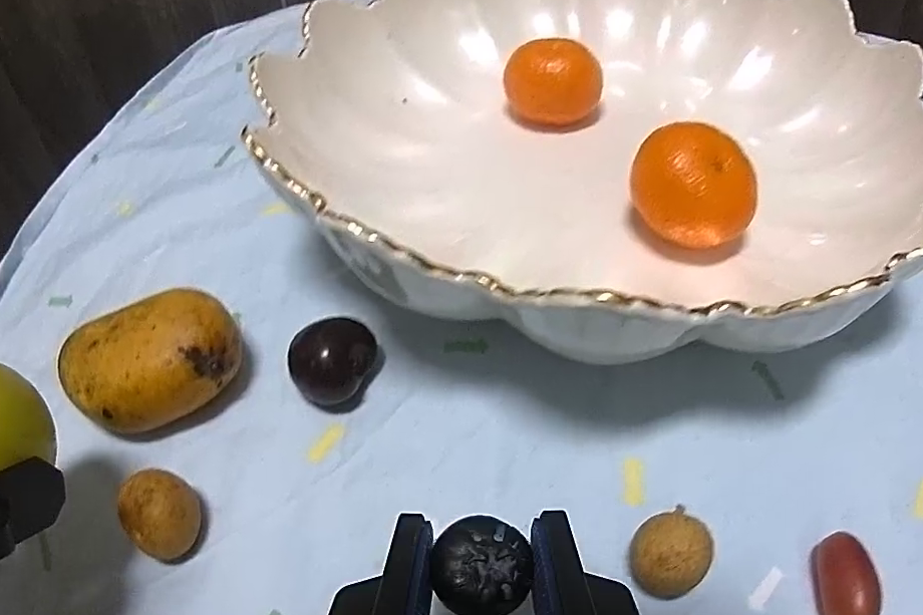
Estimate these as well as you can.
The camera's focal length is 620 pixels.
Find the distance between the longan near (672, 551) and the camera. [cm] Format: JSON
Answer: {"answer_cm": 14.1}
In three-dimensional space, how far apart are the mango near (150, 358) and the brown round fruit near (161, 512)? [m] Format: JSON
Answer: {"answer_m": 0.050}
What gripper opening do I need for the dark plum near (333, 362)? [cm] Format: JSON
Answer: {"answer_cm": 2.9}
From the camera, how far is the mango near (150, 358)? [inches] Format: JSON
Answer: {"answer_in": 6.9}
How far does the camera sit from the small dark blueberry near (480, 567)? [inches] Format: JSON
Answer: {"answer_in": 4.4}
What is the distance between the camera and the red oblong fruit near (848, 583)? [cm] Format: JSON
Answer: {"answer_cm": 13.5}
